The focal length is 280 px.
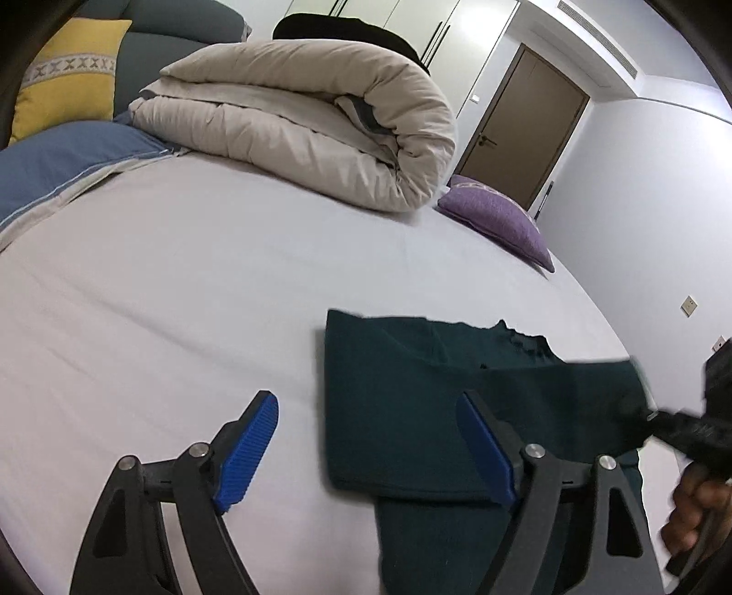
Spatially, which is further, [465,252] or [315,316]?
[465,252]

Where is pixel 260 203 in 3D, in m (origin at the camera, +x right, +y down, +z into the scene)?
(-0.177, -0.189, 0.419)

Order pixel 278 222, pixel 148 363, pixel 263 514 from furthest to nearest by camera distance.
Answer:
pixel 278 222
pixel 148 363
pixel 263 514

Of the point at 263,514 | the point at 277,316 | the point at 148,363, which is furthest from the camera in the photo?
the point at 277,316

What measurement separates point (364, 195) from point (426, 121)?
19.8 centimetres

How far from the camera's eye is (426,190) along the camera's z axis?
0.504 m

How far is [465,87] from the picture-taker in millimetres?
1761

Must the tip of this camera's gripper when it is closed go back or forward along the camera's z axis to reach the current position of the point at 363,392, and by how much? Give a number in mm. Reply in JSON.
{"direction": "forward", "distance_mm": 82}

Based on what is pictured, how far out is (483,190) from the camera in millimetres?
798

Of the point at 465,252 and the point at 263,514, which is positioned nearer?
the point at 263,514

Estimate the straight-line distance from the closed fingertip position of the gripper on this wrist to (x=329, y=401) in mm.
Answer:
82

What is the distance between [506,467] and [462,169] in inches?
111.13

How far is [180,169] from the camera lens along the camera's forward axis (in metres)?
0.436

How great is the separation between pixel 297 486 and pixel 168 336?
159 mm

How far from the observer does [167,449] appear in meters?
0.134

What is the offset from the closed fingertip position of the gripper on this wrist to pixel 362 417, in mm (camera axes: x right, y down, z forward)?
(-3, 39, 66)

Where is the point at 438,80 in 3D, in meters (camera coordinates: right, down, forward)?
(0.630, -2.060, 1.746)

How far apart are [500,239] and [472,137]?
2.029m

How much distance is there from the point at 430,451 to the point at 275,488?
11.8 cm

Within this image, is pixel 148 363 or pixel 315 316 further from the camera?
pixel 315 316

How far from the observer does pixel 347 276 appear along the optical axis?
0.351 meters

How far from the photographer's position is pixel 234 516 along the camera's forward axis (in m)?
0.124

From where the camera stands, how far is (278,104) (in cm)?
47.4

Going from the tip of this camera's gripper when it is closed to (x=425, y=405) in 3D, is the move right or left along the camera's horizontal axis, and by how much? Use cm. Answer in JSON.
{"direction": "right", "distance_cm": 5.0}

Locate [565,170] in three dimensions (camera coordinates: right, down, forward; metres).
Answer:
(1.991, -1.449, 1.985)

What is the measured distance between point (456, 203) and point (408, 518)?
2.654 ft

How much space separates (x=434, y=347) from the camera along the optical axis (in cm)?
29.3
